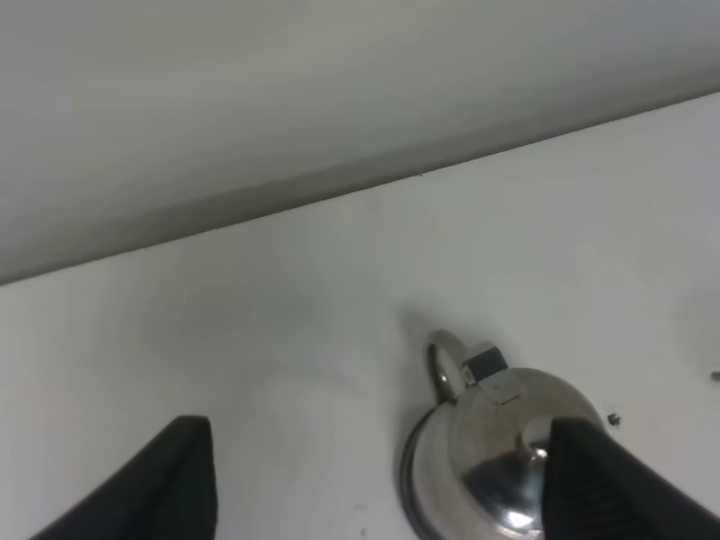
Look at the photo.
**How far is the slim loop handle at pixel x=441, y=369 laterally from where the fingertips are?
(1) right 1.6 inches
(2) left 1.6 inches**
1

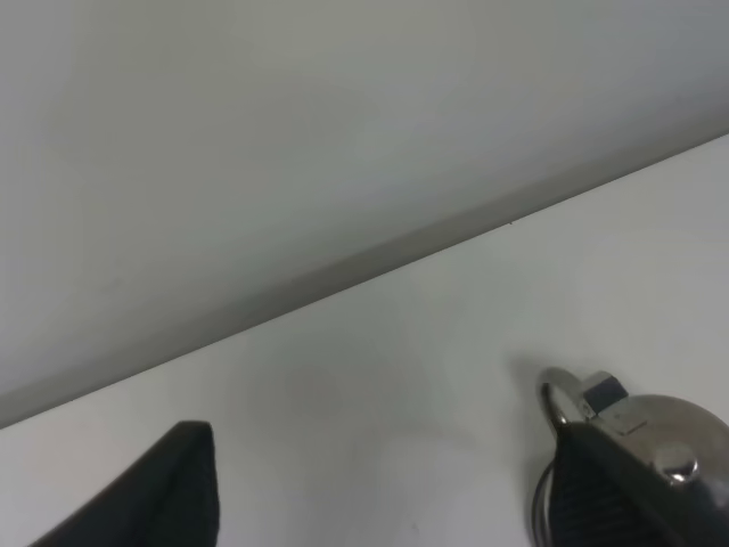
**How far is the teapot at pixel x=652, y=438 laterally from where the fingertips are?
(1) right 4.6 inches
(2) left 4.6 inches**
1

